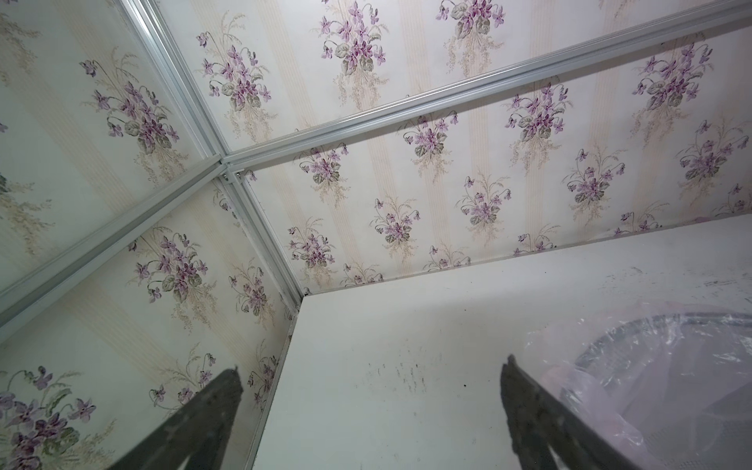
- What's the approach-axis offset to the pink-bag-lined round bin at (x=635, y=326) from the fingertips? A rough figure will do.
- roughly 8 cm
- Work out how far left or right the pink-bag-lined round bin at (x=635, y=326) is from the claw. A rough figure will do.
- right by 19 cm
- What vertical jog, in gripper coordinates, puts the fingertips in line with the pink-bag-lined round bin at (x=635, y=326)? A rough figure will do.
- down by 5 cm
